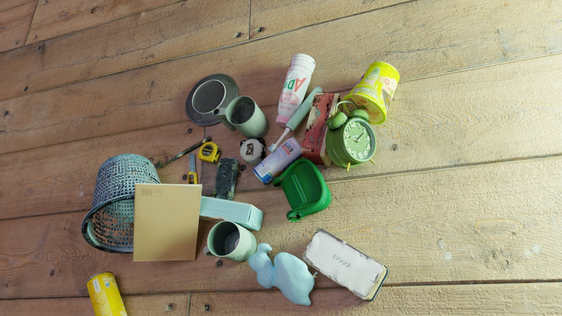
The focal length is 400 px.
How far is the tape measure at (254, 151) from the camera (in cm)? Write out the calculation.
Opposite edges: (252, 138), (252, 164)
Actual size ≈ 7.0 cm
Size in pixels = 164 - 138 = 26 px
Distance = focal length * actual size / size in pixels = 400 * 7.0 / 26 = 107.7 cm
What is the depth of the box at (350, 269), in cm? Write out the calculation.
Opposite edges: (308, 243), (381, 286)
Actual size ≈ 18.0 cm
Size in pixels = sqrt((381 - 308)^2 + (286 - 243)^2) = 85 px
Distance = focal length * actual size / size in pixels = 400 * 18.0 / 85 = 84.7 cm
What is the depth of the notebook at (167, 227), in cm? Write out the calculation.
Opposite edges: (167, 183), (167, 260)
Actual size ≈ 18.3 cm
Size in pixels = 260 - 183 = 77 px
Distance = focal length * actual size / size in pixels = 400 * 18.3 / 77 = 95.1 cm
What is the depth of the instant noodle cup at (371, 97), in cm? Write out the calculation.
Opposite edges: (394, 67), (368, 122)
Actual size ≈ 14.7 cm
Size in pixels = sqrt((394 - 368)^2 + (122 - 67)^2) = 61 px
Distance = focal length * actual size / size in pixels = 400 * 14.7 / 61 = 96.4 cm
